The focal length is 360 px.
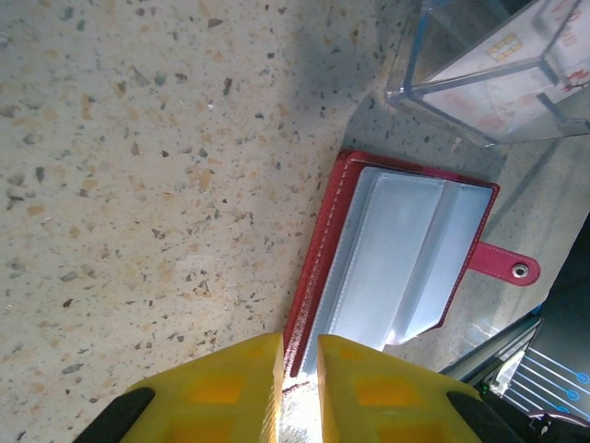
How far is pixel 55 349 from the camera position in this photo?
8.6 centimetres

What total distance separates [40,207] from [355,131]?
9.6cm

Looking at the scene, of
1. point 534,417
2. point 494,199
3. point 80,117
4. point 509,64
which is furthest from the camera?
point 534,417

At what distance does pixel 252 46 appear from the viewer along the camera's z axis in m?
0.090

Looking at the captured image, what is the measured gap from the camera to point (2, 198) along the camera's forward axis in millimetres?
69

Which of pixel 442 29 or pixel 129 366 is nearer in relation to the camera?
pixel 129 366

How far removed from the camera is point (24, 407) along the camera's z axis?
8.7cm

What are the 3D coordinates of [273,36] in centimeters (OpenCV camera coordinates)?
(-0.6, -4.8, 9.3)

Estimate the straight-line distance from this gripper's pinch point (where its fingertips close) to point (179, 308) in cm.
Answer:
3.9

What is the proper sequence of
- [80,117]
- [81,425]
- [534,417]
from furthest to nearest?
1. [534,417]
2. [81,425]
3. [80,117]

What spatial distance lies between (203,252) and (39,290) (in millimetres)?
40

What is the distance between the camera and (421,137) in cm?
15.7

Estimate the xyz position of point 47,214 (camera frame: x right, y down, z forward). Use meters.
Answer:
(-0.052, -0.001, 0.075)

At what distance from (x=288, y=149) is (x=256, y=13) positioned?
38 mm

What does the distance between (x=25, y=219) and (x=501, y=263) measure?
0.870 feet

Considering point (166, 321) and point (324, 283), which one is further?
point (324, 283)

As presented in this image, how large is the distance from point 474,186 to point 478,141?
0.027 metres

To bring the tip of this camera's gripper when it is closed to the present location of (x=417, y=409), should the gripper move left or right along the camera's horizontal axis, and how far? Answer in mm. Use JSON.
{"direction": "right", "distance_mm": 18}

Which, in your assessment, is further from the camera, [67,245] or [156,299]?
[156,299]

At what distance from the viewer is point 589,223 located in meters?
0.580

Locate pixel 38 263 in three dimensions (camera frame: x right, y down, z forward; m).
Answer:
(-0.056, 0.009, 0.077)

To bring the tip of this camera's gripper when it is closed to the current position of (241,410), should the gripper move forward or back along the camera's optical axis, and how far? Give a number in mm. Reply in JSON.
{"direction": "back", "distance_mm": 36}

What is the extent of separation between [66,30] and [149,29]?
1.5cm

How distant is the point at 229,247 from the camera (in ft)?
0.361

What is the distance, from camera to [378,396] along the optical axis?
6.9cm

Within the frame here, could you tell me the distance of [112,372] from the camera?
3.91 inches

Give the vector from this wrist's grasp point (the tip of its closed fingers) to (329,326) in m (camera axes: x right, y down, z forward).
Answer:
(0.013, 0.008, 0.052)
